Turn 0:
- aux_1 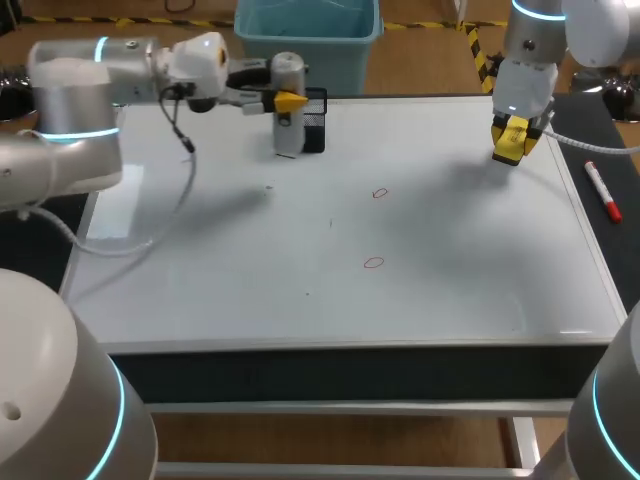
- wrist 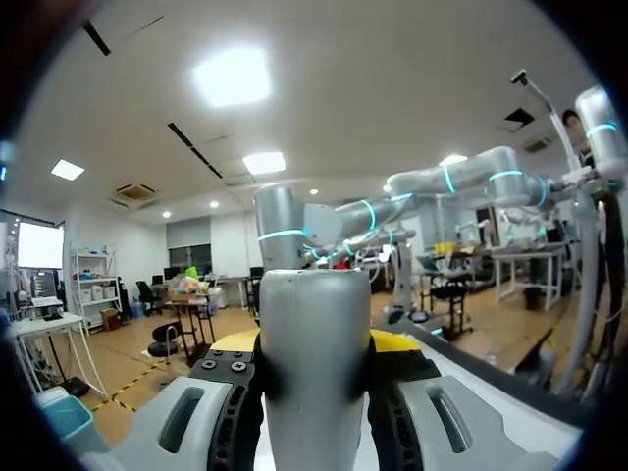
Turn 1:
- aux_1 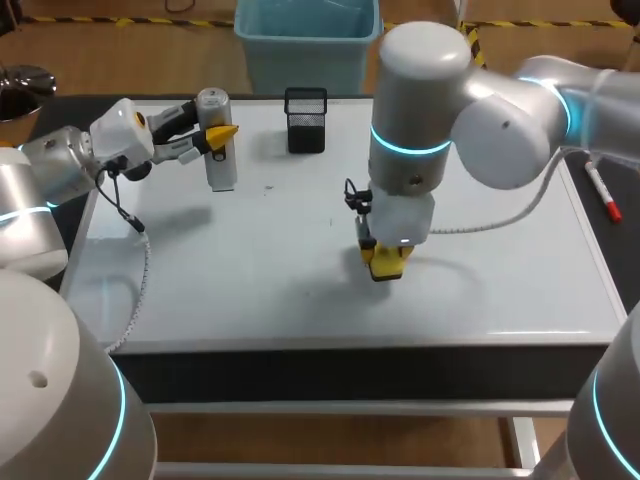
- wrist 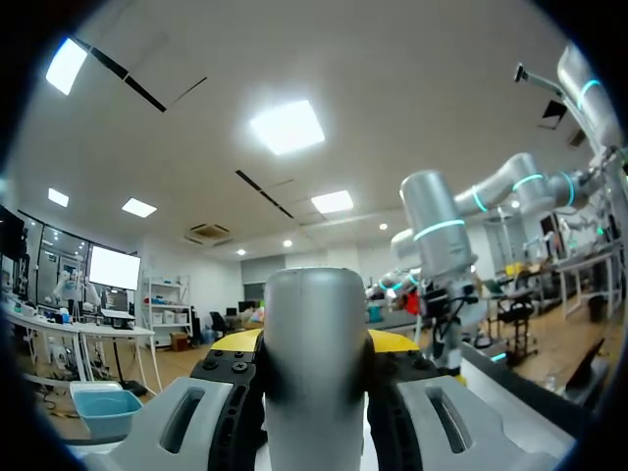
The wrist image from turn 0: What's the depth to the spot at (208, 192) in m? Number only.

3.76

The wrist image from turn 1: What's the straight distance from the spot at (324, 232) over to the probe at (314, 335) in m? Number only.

4.56

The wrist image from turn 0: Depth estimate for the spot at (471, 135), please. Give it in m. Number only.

2.35

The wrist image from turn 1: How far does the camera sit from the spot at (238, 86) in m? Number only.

1.29

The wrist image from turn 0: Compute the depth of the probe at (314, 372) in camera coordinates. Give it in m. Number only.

0.07

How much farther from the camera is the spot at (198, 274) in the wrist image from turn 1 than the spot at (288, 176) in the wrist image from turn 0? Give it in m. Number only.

0.96

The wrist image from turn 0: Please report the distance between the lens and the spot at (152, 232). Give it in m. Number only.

4.24

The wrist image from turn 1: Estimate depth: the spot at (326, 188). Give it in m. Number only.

3.11

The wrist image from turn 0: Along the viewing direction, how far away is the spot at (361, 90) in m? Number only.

1.70

